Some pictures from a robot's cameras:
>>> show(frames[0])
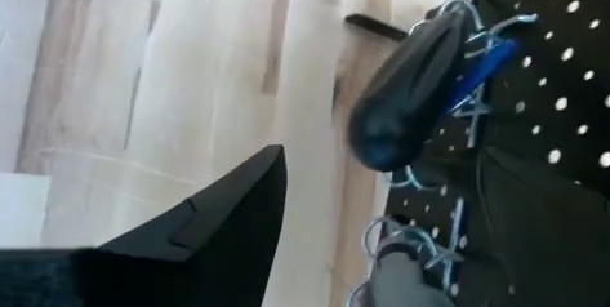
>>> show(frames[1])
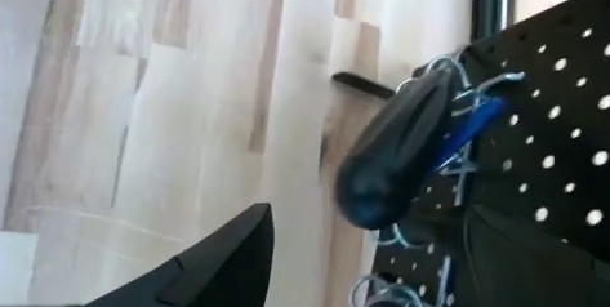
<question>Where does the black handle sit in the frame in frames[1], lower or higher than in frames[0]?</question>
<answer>lower</answer>
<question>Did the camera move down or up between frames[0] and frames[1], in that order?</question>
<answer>up</answer>
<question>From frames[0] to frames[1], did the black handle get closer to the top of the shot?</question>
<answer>no</answer>
